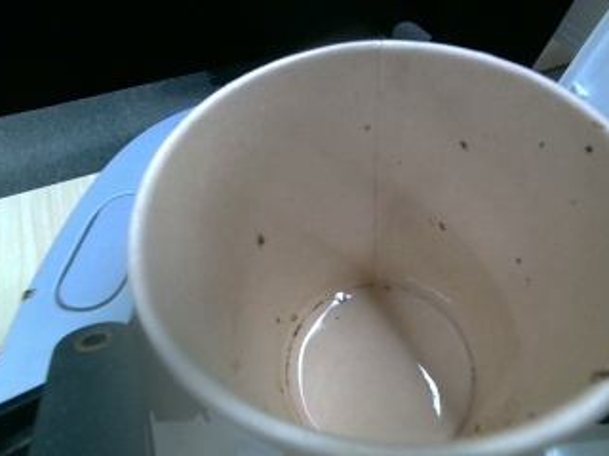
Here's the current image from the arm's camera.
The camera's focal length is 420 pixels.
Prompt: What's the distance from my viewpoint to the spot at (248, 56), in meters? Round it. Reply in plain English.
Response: Measured from the camera, the spot at (248, 56) is 1.55m away.

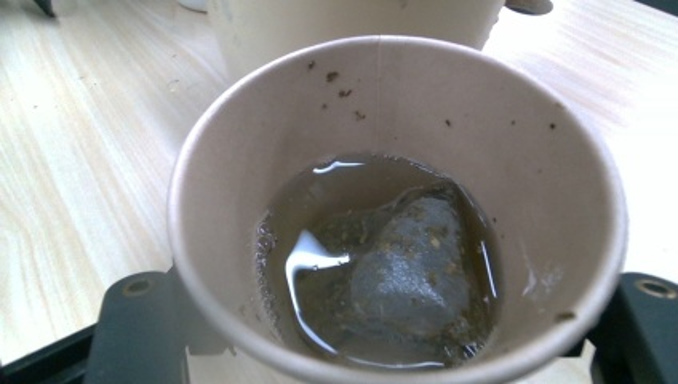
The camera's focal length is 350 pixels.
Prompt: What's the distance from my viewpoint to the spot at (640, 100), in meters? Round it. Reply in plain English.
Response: Measured from the camera, the spot at (640, 100) is 0.25m away.

